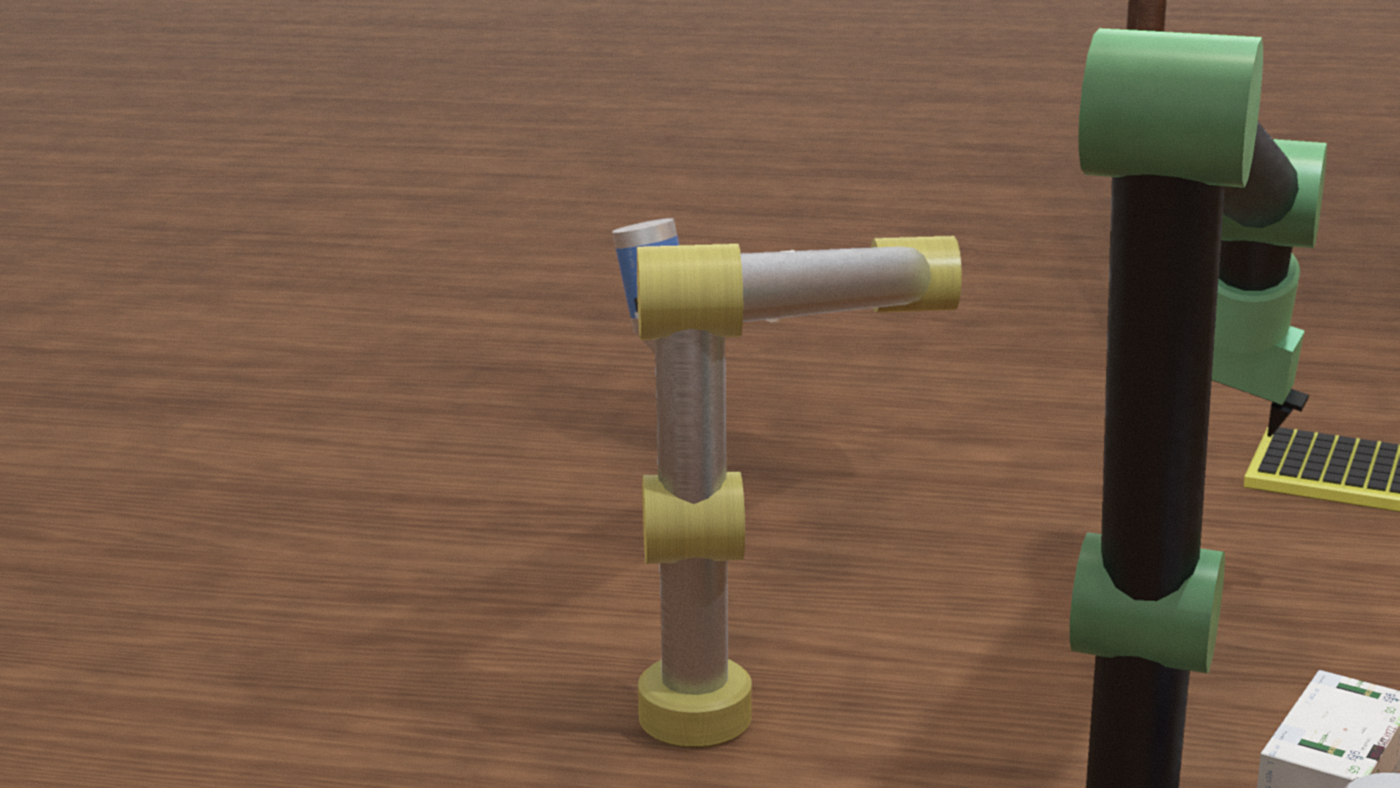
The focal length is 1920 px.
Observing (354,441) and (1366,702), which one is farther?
(354,441)

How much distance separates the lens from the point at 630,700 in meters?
1.401

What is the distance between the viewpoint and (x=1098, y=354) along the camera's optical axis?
2076 millimetres

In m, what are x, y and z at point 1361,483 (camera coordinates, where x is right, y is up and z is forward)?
(0.590, -0.080, 1.708)

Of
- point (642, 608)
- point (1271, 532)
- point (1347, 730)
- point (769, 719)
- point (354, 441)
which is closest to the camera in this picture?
point (1347, 730)

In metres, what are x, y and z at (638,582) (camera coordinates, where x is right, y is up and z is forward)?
(-0.051, -0.155, 1.578)

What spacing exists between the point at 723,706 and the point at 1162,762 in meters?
0.325

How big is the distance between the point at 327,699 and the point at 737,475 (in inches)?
14.08

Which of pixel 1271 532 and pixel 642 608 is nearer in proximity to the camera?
pixel 642 608

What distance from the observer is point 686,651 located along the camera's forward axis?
132.7 centimetres

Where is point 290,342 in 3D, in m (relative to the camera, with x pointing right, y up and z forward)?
(-0.457, 0.058, 2.139)

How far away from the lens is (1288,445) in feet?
5.902

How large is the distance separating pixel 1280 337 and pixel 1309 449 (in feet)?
1.408

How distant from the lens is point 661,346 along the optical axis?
1.264 m

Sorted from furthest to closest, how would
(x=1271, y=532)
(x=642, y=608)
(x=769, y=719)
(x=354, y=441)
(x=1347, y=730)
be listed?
1. (x=354, y=441)
2. (x=1271, y=532)
3. (x=642, y=608)
4. (x=769, y=719)
5. (x=1347, y=730)

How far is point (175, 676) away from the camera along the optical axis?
1.440 metres

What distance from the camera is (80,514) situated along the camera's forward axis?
1.714 m

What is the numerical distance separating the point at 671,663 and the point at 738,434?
561 millimetres

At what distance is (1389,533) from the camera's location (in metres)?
1.651

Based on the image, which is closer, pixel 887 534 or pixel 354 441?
pixel 887 534

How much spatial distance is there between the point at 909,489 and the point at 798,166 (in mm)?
1179

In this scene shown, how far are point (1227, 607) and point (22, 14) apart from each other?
3.360 metres

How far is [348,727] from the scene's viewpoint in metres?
1.369
